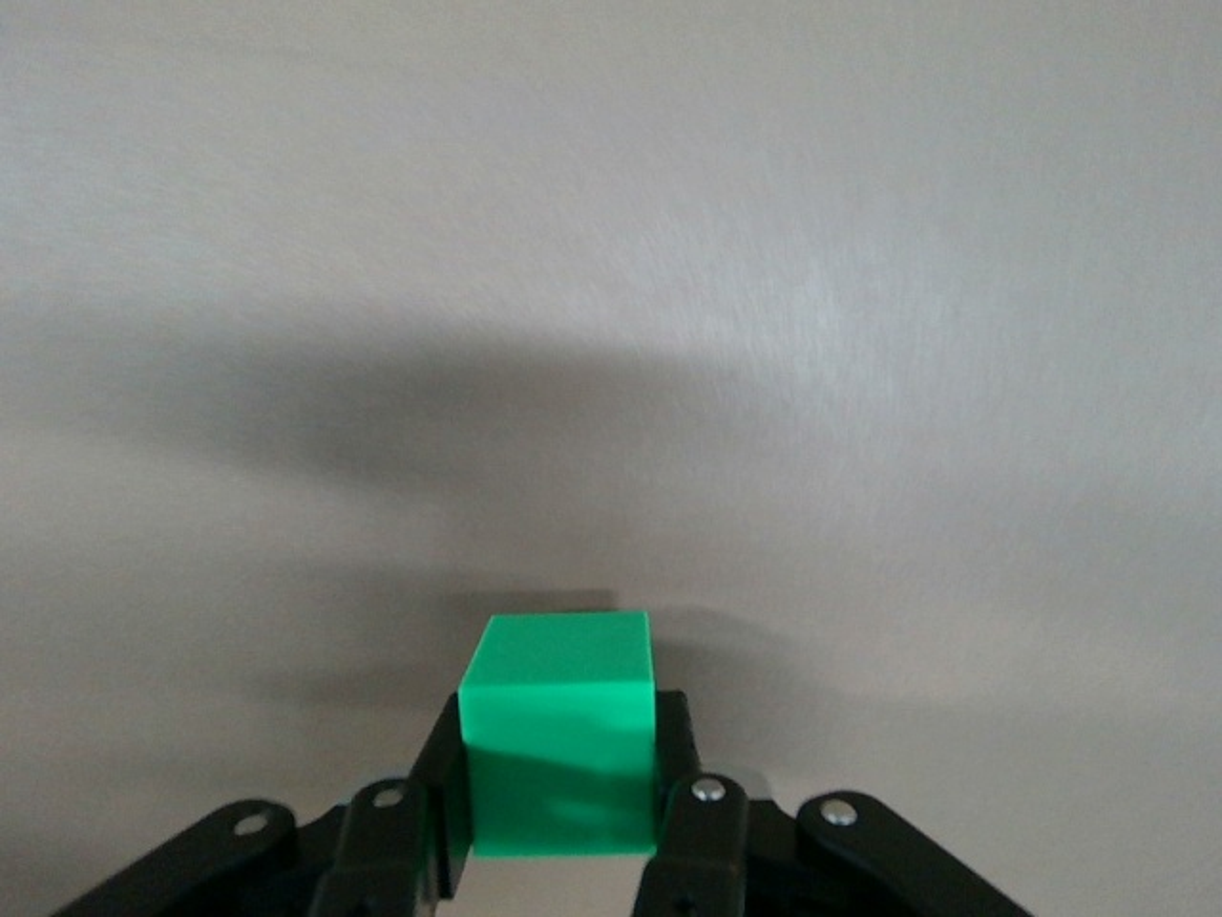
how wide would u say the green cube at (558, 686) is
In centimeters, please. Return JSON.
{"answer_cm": 3.4}
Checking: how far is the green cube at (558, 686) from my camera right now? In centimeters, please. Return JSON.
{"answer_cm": 12.7}
